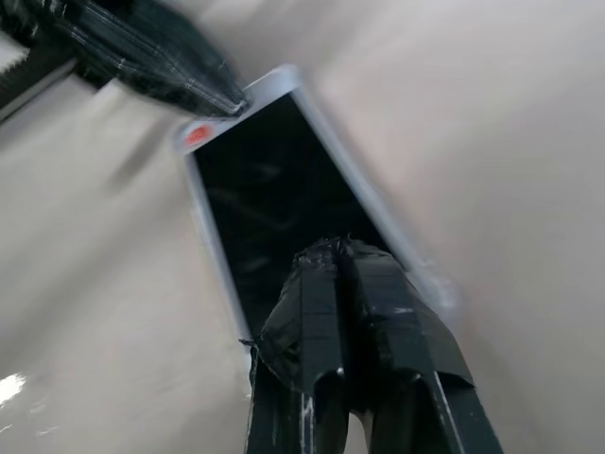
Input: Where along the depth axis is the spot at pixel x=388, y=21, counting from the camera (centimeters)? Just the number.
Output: 14.9
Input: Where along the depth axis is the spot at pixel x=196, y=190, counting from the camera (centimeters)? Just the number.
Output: 14.7
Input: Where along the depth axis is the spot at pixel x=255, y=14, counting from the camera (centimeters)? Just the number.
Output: 16.4
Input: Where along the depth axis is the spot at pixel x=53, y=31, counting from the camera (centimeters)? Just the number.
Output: 12.3
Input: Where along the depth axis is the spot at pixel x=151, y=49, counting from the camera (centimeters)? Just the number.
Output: 11.8
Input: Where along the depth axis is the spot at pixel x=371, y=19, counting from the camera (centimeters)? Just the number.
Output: 15.1
